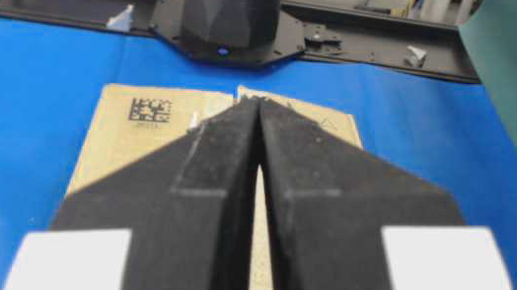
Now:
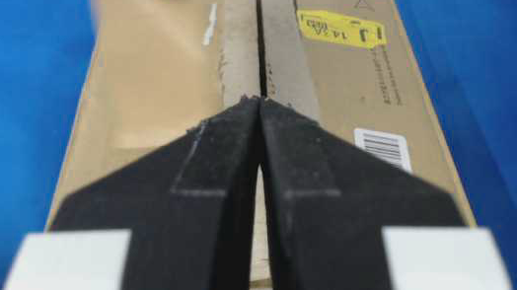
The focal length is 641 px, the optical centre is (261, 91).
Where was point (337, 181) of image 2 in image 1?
on the gripper
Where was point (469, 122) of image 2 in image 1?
hidden
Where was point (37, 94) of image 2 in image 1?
[18, 182]
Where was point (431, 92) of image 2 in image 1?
hidden
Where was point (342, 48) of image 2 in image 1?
hidden
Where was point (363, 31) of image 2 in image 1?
hidden
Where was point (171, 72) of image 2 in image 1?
hidden
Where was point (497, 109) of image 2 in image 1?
hidden
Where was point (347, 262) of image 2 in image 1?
on the gripper
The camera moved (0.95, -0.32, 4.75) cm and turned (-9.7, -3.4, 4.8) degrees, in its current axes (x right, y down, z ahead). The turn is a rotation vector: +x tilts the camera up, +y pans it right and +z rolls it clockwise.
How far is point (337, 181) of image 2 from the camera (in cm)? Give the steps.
In image 1: it moves with the camera, so can't triangulate
Depth ≈ 10.2 cm
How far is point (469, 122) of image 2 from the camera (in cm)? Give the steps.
In image 1: hidden, so can't triangulate
Depth ≈ 53.4 cm
